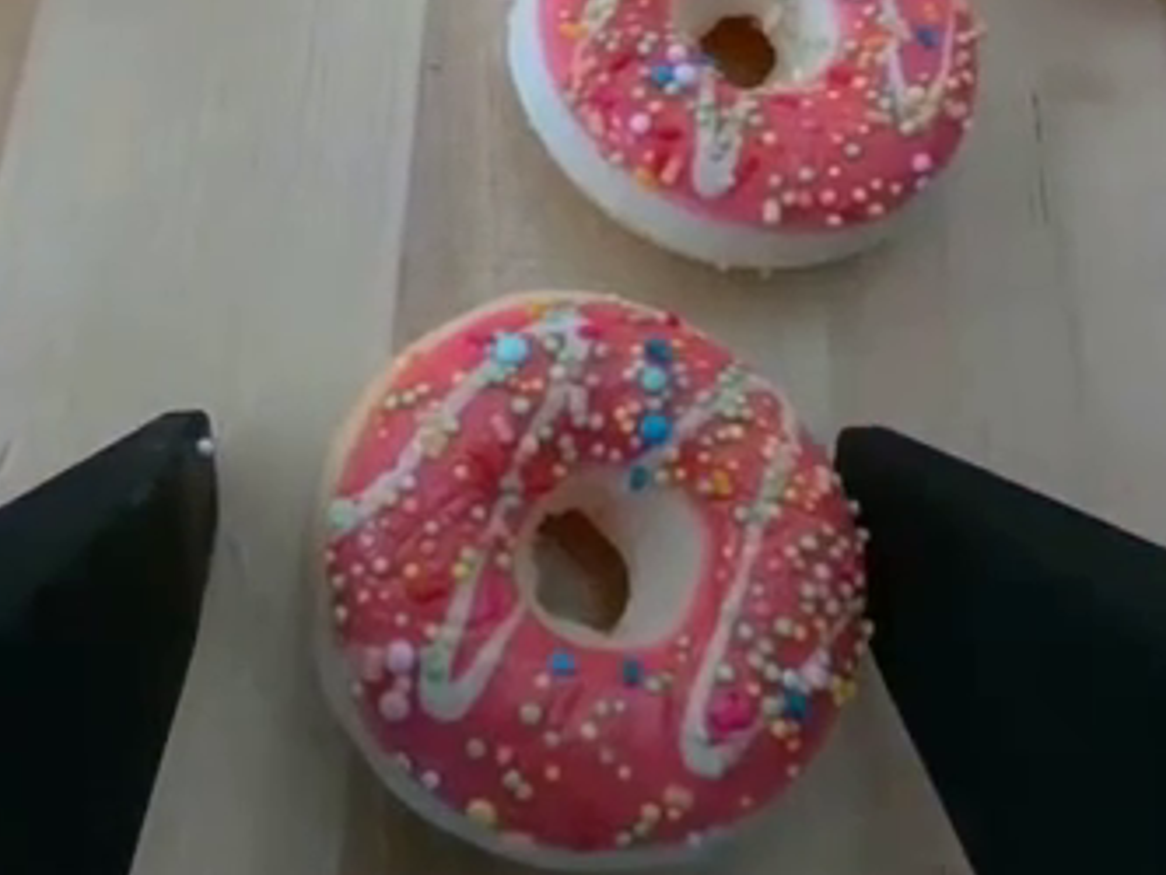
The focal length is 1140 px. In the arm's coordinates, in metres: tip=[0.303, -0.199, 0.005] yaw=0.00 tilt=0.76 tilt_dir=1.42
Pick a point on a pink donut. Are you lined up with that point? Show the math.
Pink donut: pixel (593, 568)
Where the gripper would land if it went straight down: (534, 472)
Gap right in the image ≈ 0.005 m
Gap up in the image ≈ -0.009 m
Image right, in the arm's axes = (cos(yaw), sin(yaw)) = (cos(0.00), sin(0.00)) = (1.000, 0.000)
Image up, in the arm's axes = (-sin(yaw), cos(yaw)) = (0.000, 1.000)
Move = gap right * image right + gap up * image up = 0.005 * (1.000, 0.000) + (-0.009) * (0.000, 1.000) = (0.005, -0.009) m
Goal = tip + move = (0.303, -0.199) + (0.005, -0.009) = (0.308, -0.208) m
Distance to move = sqrt(0.005^2 + (-0.009)^2) = 0.010 m
Lined up (within 0.02 m)? 0.010 < 0.02, so yes
